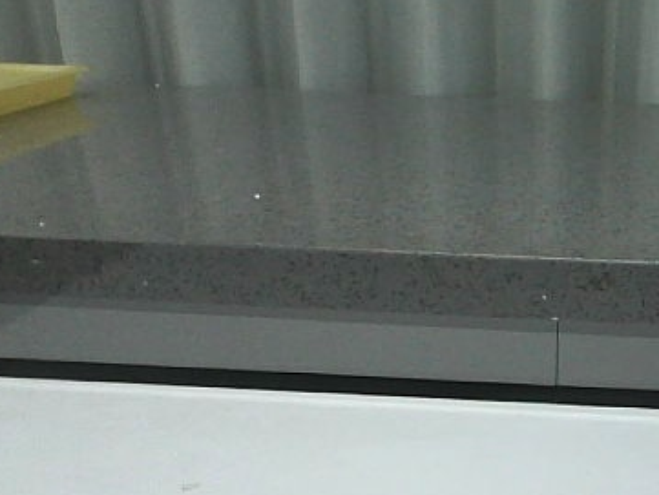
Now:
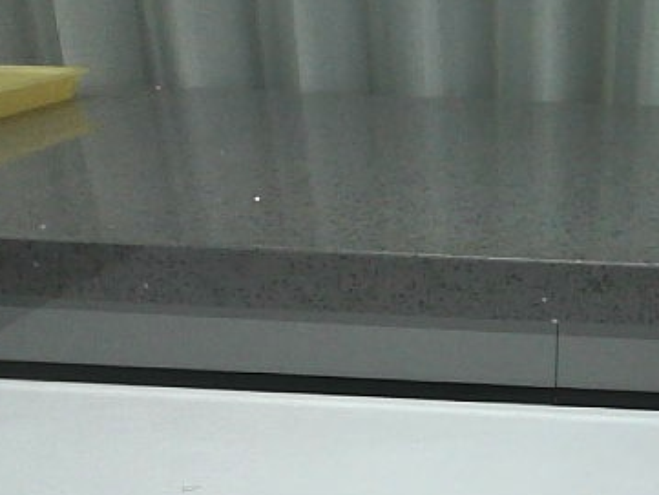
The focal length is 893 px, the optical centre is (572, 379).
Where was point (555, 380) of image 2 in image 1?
[556, 379]
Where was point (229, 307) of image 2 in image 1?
[228, 305]
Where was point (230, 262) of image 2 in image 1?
[230, 260]
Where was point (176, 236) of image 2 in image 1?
[175, 234]
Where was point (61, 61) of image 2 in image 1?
[60, 59]
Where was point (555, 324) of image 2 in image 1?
[556, 322]
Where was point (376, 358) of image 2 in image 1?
[376, 357]
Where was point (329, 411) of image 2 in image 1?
[329, 410]
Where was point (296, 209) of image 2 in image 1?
[296, 207]
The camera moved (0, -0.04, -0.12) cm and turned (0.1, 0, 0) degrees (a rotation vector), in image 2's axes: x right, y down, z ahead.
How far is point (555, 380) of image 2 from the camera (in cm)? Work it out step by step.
Match in image 1: (556, 379)
Lens distortion: small
Corrected for the turn = (556, 379) rotated by (-0.1, 0, 0) degrees = (556, 381)
Parallax in x = 556 - 555 = 1 px, too small to triangulate
Depth by eye ≈ 57.5 cm
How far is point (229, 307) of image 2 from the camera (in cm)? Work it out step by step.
Match in image 1: (228, 305)
Lens distortion: small
Corrected for the turn = (228, 305) rotated by (-0.1, 0, 0) degrees = (228, 307)
Parallax in x = 228 - 229 = -1 px, too small to triangulate
Depth by eye ≈ 56.0 cm
